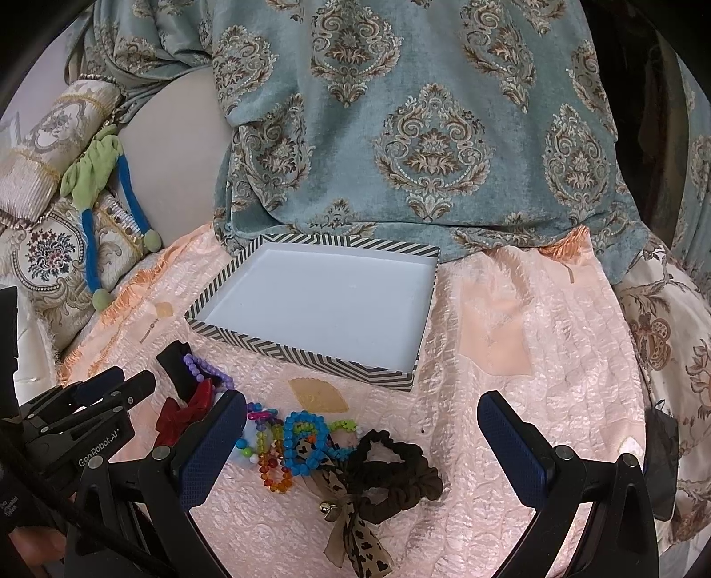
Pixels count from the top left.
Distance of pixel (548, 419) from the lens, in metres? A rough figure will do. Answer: 0.22 m.
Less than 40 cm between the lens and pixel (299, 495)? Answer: Yes.
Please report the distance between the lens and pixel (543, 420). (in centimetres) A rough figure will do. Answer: 22 cm.
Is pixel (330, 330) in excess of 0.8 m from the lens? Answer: No.
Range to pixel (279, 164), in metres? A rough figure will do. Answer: 0.49 m.
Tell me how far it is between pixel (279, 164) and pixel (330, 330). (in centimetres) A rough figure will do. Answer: 39 cm.
